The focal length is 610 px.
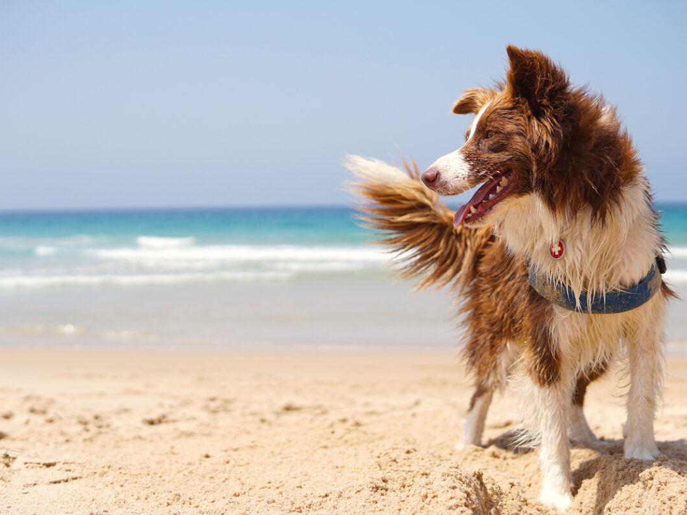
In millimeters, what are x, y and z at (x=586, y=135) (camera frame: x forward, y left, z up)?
(2327, -925, 465)

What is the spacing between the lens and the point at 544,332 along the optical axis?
2.72 meters

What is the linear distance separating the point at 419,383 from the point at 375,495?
9.72ft

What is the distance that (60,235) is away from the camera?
3050 centimetres

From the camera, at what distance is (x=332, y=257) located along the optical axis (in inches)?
698

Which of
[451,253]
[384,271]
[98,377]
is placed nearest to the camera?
[451,253]

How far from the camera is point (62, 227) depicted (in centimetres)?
3747

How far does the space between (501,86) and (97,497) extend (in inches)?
99.1

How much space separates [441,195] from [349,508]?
4.45 feet

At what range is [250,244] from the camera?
2355 centimetres

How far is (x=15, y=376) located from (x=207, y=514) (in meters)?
3.93

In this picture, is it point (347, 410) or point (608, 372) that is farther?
point (347, 410)

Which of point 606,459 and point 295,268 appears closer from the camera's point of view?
point 606,459

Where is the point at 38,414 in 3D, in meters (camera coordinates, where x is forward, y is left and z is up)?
(4.25, 2.09, -1.08)

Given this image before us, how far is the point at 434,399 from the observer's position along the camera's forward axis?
5048mm

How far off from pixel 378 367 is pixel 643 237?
3.92 metres

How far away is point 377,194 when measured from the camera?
3.73 meters

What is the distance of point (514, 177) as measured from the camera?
7.97 ft

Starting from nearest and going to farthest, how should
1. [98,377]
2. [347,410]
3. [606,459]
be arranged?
[606,459] < [347,410] < [98,377]

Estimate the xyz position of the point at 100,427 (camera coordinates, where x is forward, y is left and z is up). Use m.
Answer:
(4.00, 1.57, -1.10)

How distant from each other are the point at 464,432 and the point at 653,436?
1105 millimetres

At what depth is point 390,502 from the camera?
2550 mm

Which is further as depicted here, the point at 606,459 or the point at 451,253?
the point at 451,253
